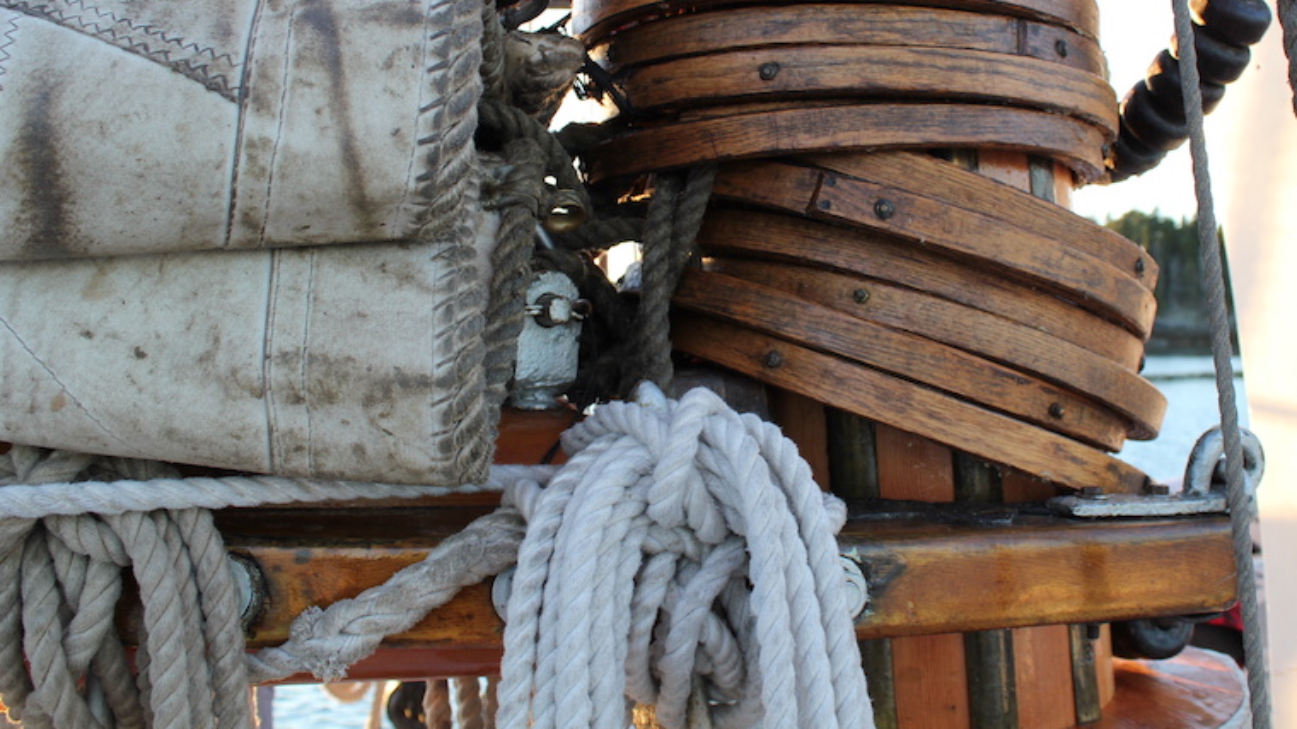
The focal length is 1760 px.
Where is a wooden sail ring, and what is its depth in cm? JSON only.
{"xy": [850, 134], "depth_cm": 117.7}
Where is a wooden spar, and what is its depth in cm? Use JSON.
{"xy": [888, 554], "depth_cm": 104.8}
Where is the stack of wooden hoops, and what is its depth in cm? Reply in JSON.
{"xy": [860, 145], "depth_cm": 117.8}
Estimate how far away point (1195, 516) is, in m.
1.162
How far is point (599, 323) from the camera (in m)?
1.263
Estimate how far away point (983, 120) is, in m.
1.199
